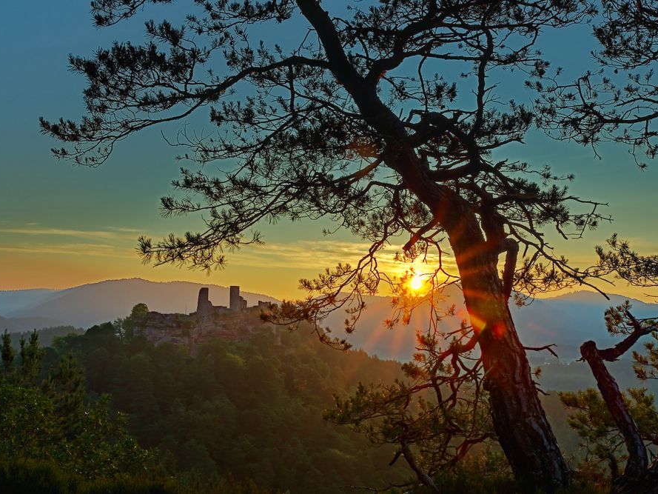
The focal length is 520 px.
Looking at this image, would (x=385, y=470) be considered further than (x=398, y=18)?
Yes

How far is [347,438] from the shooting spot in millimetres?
40485

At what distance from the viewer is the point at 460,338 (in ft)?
17.4

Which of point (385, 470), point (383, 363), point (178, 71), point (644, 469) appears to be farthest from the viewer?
point (383, 363)

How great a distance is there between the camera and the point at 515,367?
4.39 metres

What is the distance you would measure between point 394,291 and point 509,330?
2.00 metres

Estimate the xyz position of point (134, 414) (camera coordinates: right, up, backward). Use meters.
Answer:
(-14.45, -12.43, -38.81)

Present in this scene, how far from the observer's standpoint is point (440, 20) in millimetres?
5151

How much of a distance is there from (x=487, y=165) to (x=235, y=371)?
41.9 meters

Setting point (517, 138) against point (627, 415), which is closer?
point (627, 415)

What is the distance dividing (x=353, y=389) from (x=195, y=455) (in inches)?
880

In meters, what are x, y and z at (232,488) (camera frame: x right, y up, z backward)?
(-1.07, -2.70, -5.82)

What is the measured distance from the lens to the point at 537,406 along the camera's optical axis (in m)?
4.37

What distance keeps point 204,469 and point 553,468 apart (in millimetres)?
32041

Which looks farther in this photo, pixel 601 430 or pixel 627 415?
pixel 601 430

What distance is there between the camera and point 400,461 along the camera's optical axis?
35754 millimetres

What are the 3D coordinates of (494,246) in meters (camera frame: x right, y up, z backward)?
(1.60, 0.01, -4.99)

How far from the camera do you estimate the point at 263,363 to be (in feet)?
149

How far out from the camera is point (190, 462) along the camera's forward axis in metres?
32.8

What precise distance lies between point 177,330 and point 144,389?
790 centimetres

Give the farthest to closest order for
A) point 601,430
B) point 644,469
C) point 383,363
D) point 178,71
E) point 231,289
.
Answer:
point 383,363 → point 231,289 → point 601,430 → point 178,71 → point 644,469

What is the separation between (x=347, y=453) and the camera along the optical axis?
38548 millimetres

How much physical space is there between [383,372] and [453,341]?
189 feet
